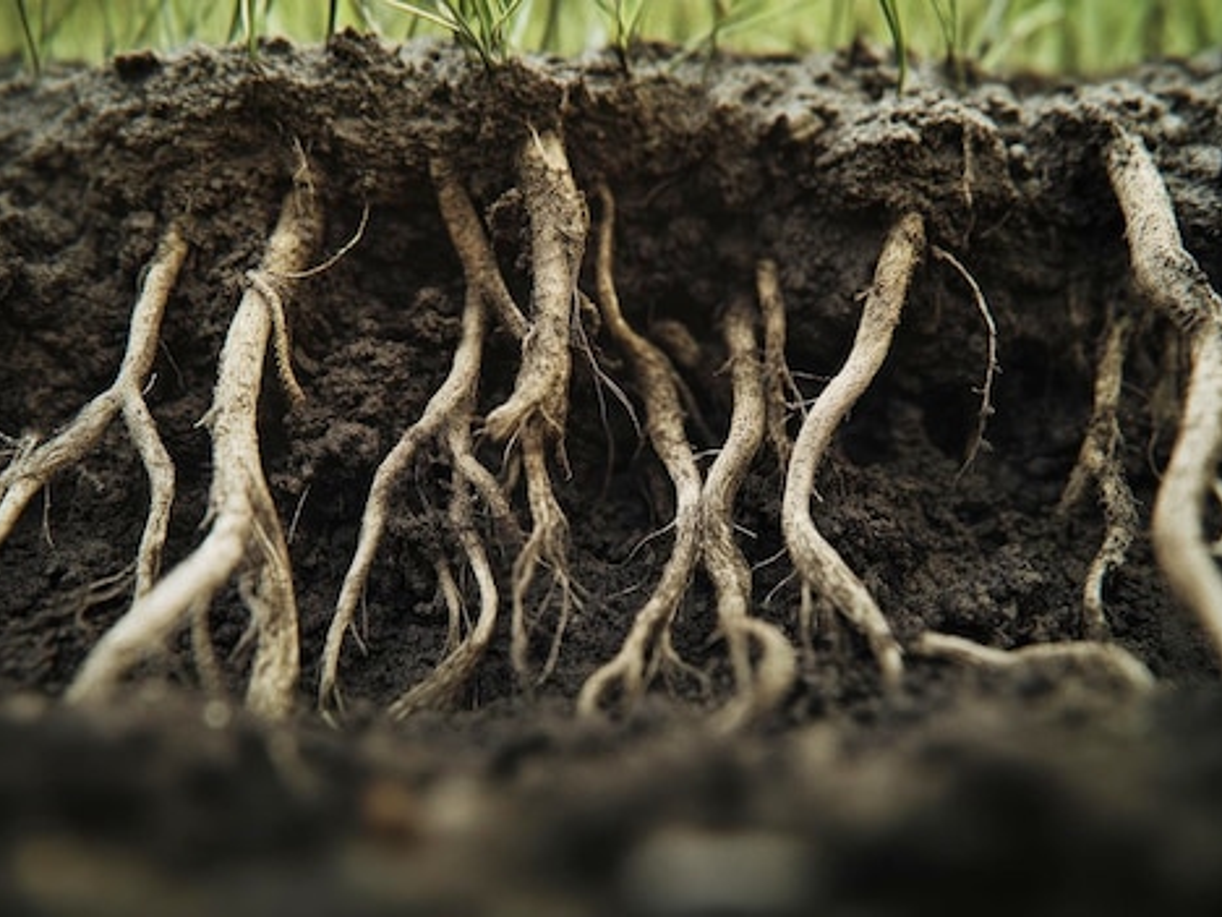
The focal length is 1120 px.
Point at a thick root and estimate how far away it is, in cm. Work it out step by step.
Location: (544, 385)
Opposite edges: (528, 677), (554, 134)
Size in the image = sqrt((554 - 528)^2 + (677 - 134)^2) = 544 px
Real size ≈ 13.2 cm
Depth = focal length * real size / size in the image = 1120 * 13.2 / 544 = 27.2 cm
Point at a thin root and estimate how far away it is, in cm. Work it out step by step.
Location: (233, 502)
Opposite edges: (108, 696), (301, 173)
Size in the image = sqrt((301 - 108)^2 + (696 - 173)^2) = 557 px
Real size ≈ 11.8 cm
Depth = focal length * real size / size in the image = 1120 * 11.8 / 557 = 23.7 cm
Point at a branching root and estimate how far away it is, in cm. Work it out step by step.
Location: (466, 476)
Opposite edges: (398, 711), (466, 194)
Size in the image = sqrt((466 - 398)^2 + (711 - 194)^2) = 521 px
Real size ≈ 12.5 cm
Depth = focal length * real size / size in the image = 1120 * 12.5 / 521 = 26.9 cm
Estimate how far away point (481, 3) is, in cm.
26.7
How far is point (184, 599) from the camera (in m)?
0.217
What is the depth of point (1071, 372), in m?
0.298
